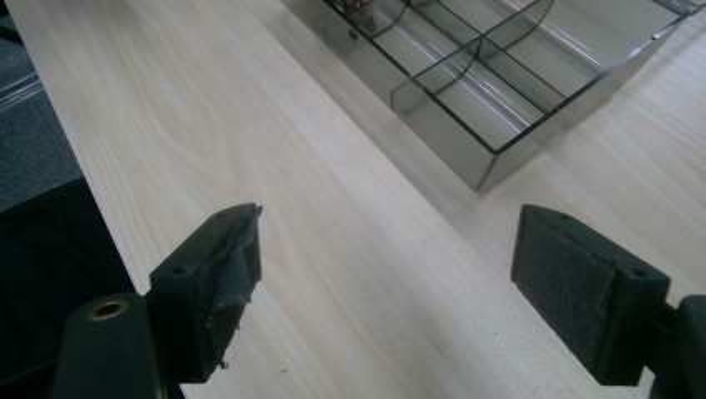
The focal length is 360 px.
### At what distance from the camera does pixel 242,70 appear?
22.2 cm

### At what distance from the camera does pixel 448,40 appear?
21.6 cm

### At what distance from the camera does pixel 676,225 appear?
16.6 cm

### At what distance from the camera does pixel 538,201 appear?
17.4 cm

### At what distance from the camera does pixel 235,117 appear?
20.7 cm

